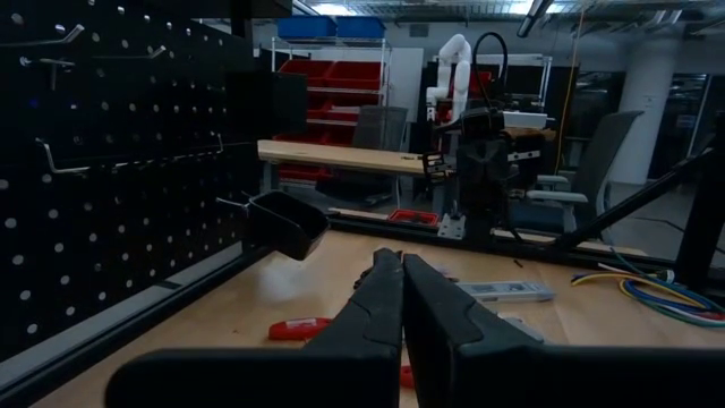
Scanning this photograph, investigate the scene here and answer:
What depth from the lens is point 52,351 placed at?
0.35 m

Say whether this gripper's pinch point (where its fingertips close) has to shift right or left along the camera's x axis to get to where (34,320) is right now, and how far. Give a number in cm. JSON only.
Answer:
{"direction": "left", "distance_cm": 30.5}

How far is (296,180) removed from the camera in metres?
3.45

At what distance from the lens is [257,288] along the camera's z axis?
1.777 ft

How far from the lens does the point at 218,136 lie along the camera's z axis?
0.53m

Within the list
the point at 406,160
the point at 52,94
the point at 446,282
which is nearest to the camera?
the point at 446,282

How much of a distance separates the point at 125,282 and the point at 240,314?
0.448 ft

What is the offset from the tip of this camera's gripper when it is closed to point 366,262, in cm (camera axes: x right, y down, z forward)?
(-0.8, 8.0, 55.3)

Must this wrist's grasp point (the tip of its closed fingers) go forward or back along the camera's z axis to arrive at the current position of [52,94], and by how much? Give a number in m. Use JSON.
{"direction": "forward", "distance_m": 0.209}

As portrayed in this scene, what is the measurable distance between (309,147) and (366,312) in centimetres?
271.3

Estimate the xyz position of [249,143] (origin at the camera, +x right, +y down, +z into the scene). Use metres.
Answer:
(-0.194, -0.108, 0.615)

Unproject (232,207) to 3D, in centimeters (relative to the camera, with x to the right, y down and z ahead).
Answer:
(-21.2, 0.1, 58.6)

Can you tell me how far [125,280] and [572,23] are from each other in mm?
5259

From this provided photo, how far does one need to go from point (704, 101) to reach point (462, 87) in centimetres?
384.2

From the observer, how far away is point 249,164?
2.038ft

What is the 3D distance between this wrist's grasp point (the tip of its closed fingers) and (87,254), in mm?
384

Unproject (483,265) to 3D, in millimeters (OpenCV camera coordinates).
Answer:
(217, 107, 675)

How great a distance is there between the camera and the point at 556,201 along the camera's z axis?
1.78 meters

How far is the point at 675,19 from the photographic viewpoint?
4.06m

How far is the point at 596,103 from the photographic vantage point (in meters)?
4.44

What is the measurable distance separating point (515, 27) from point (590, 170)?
339.9 centimetres

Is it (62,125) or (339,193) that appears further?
(339,193)

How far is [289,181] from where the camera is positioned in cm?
352.3

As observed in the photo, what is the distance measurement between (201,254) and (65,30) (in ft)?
0.99

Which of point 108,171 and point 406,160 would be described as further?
point 406,160

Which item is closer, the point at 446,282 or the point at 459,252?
the point at 446,282

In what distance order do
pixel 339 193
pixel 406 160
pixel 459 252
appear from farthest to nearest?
1. pixel 339 193
2. pixel 406 160
3. pixel 459 252
